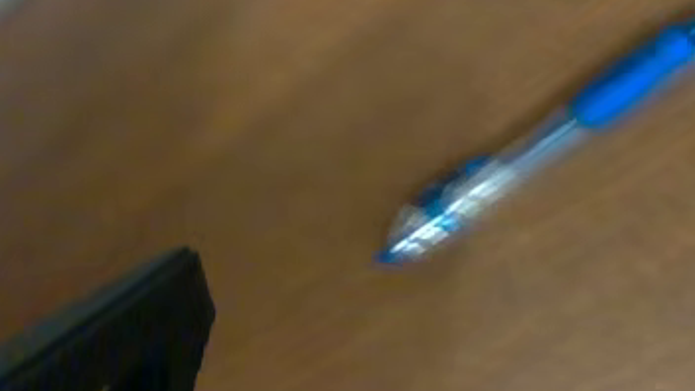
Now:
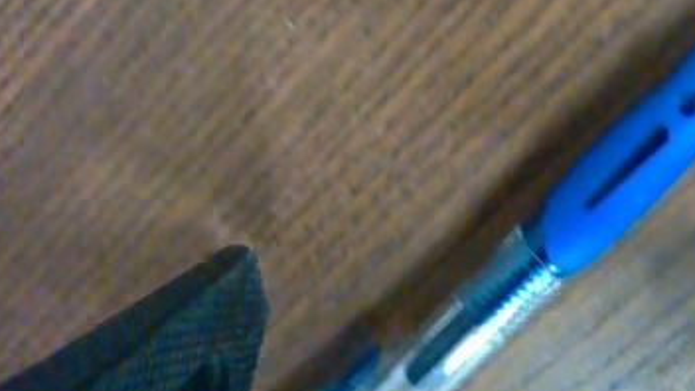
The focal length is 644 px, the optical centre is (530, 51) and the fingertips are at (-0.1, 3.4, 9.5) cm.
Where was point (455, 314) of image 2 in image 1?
[525, 140]
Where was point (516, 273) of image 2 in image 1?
[556, 123]
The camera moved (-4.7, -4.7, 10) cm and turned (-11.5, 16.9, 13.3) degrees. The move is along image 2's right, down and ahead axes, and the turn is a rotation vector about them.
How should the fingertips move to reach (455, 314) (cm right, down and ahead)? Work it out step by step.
Match in image 1: (525, 140)
Lens distortion: small
Without the rotation = (525, 140) rotated by (11.5, -16.9, -13.3) degrees = (337, 33)
Shift in y = 33 - 314 = -281 px
Pixels from centre = 33 - 51 = -18 px
Depth = (focal length * move down - pixels from centre * move ahead) / shift = (644 * (-4.7) - (-18) * 10) / (-281) = (-3026.8 - (-180)) / (-281) = -2846.8 / (-281) = 10.1 cm
Right of the camera = (x - centre x) * depth / focal length = (455 - 530) * 10.1 / 644 = -1.2 cm
Down from the camera = (y - centre y) * depth / focal length = (314 - 51) * 10.1 / 644 = 4.1 cm
Offset = (right, down, depth) - fingertips = (-1.2, 4.1, 10.1) - (-0.1, 3.4, 9.5) = (-1.1, 0.7, 0.6) cm
Between the fingers? yes
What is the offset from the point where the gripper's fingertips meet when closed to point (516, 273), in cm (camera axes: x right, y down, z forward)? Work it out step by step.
Match in image 1: (556, 123)
Lens distortion: small
Without the rotation = (556, 123) rotated by (11.5, -16.9, -13.3) degrees = (365, 8)
Shift in y = 8 - 273 = -265 px
Pixels from centre = 8 - 51 = -43 px
Depth = (focal length * move down - pixels from centre * move ahead) / shift = (644 * (-4.7) - (-43) * 10) / (-265) = (-3026.8 - (-430)) / (-265) = -2596.8 / (-265) = 9.8 cm
Right of the camera = (x - centre x) * depth / focal length = (516 - 530) * 9.8 / 644 = -0.2 cm
Down from the camera = (y - centre y) * depth / focal length = (273 - 51) * 9.8 / 644 = 3.4 cm
Offset = (right, down, depth) - fingertips = (-0.2, 3.4, 9.8) - (-0.1, 3.4, 9.5) = (-0.1, 0.0, 0.3) cm
Between the fingers? yes
